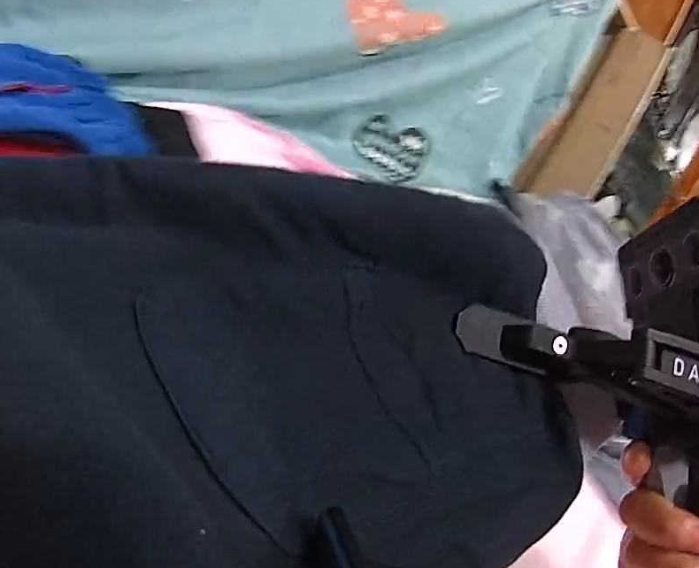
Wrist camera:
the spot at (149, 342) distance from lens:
12.2 centimeters
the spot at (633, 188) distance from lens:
182.7 centimeters
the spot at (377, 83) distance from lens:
71.9 centimeters
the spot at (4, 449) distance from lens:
7.3 centimeters
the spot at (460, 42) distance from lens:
75.6 centimeters
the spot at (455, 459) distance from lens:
15.6 centimeters
